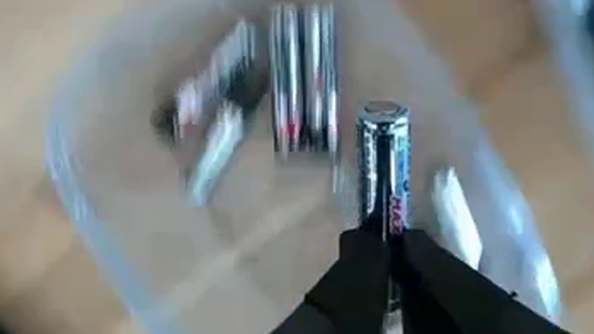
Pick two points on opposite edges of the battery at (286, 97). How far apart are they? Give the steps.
Actual span ≈ 4.6 cm
Endpoints: (283, 4), (289, 152)
Span in pixels = √((289 − 283)² + (152 − 4)²) = 148 px
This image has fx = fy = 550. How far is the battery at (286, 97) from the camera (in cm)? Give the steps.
Depth = focal length × actual span / span in pixels = 550 × 4.6 / 148 = 17.1 cm
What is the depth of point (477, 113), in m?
0.172
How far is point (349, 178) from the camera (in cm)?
17.9
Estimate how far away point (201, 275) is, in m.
0.194
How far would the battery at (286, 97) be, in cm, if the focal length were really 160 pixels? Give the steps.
Depth = focal length × actual span / span in pixels = 160 × 4.6 / 148 = 5.0 cm
